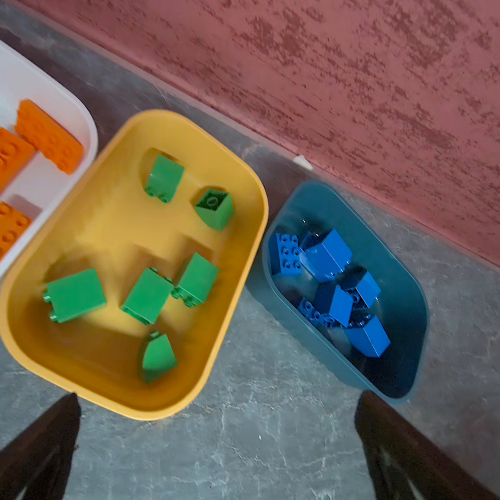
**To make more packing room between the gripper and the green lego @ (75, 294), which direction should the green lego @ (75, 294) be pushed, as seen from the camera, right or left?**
left

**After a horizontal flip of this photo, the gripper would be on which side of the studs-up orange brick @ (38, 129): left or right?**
left

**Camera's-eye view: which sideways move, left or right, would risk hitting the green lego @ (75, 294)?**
left

